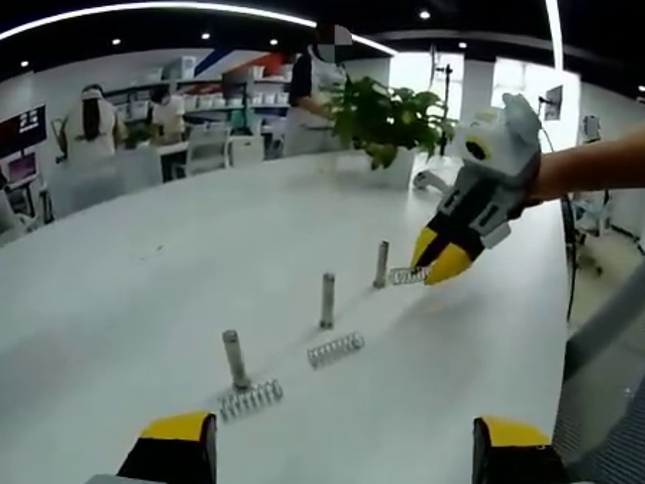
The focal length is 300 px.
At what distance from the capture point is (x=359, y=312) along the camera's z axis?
31.9cm

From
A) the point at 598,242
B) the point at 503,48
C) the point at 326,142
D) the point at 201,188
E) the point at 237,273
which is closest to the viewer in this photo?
the point at 237,273

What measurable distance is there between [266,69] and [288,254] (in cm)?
547.3

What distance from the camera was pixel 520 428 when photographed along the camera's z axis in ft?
0.25

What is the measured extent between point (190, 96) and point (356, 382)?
5.16 meters

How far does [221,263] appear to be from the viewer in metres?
0.42

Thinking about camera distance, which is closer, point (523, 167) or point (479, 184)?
point (523, 167)

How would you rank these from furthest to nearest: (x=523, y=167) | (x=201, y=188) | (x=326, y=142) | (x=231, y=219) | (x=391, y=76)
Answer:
(x=391, y=76), (x=326, y=142), (x=201, y=188), (x=231, y=219), (x=523, y=167)

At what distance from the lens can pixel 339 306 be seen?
33.0cm

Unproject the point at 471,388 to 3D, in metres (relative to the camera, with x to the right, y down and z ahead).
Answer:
(0.126, 0.123, 0.214)

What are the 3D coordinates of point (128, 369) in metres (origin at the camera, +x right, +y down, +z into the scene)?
(-0.190, 0.113, 0.229)

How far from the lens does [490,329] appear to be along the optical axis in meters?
0.28

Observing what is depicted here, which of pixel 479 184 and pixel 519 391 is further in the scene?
pixel 479 184

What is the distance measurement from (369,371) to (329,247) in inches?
10.08

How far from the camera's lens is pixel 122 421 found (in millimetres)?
176

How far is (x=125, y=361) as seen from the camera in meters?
0.24

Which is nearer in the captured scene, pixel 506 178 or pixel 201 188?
pixel 506 178

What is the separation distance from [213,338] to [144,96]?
492.8 cm

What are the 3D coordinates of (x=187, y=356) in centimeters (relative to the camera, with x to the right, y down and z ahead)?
(-13.0, 10.3, 25.2)

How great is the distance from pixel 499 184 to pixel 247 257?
1.128 ft

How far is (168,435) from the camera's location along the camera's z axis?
0.259 feet

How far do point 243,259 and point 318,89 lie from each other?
1281 mm

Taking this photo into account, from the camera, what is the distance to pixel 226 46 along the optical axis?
13.972 feet
